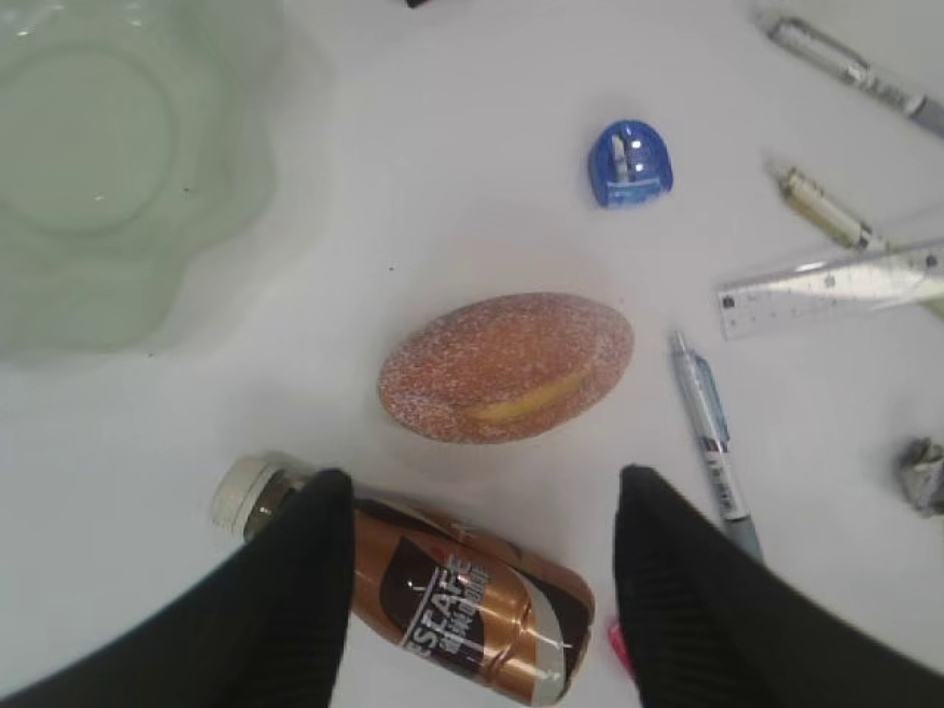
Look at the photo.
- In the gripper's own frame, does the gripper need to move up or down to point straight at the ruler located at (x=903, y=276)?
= down
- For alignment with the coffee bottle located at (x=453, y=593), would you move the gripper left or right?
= left
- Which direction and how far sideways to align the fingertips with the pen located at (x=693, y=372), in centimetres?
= 10.2 right
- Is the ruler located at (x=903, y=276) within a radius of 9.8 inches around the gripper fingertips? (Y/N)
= N
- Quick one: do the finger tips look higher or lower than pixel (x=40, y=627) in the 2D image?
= higher
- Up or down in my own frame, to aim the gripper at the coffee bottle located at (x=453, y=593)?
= down
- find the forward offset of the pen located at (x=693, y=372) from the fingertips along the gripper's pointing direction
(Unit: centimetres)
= 21.8
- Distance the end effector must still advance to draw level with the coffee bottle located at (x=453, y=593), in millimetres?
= 132
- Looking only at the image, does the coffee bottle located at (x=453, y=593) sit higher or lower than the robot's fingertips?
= lower
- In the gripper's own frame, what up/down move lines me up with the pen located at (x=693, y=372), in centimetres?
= 7.1 down
